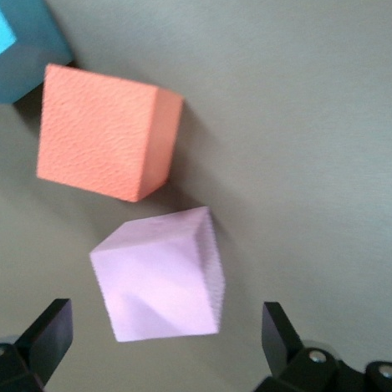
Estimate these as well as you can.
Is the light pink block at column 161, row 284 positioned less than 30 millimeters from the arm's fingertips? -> Yes
